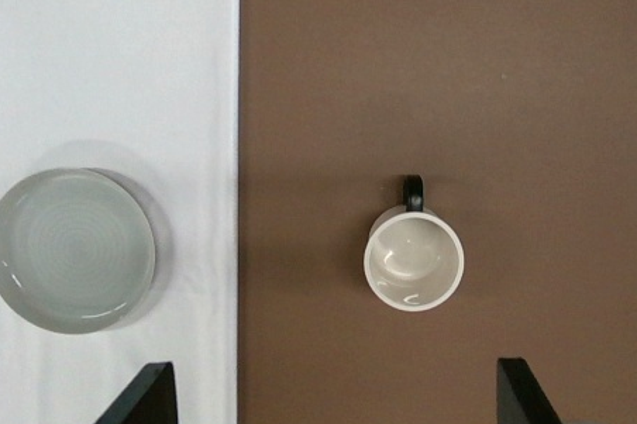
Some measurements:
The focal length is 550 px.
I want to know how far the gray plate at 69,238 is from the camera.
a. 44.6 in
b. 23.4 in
b.
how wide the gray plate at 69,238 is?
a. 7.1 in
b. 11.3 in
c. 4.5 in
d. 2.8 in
a.
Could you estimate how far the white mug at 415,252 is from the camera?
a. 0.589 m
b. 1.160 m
a.
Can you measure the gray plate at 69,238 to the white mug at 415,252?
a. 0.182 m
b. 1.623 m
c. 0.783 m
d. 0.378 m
d.
